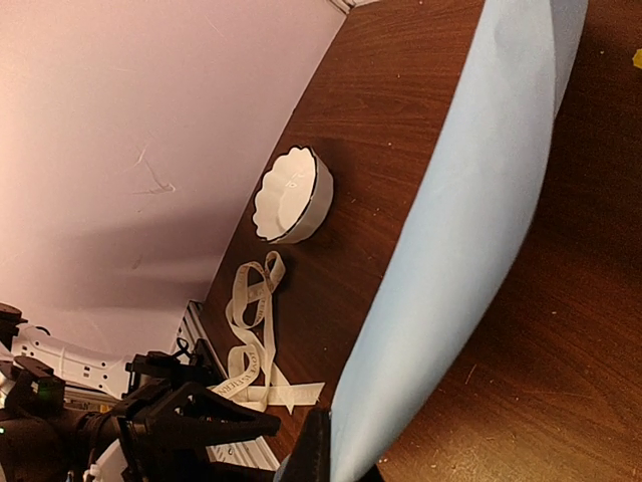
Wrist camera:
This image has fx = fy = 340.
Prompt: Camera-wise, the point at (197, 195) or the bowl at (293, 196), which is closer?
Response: the bowl at (293, 196)

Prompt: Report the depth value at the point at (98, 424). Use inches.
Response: 7.0 inches

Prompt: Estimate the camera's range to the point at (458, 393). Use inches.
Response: 9.8 inches

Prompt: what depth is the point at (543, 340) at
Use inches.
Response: 8.4 inches

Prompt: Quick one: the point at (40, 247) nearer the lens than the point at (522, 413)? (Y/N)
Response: N

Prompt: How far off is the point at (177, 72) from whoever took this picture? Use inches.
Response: 20.2 inches

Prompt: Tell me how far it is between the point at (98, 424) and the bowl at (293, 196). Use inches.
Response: 14.6 inches

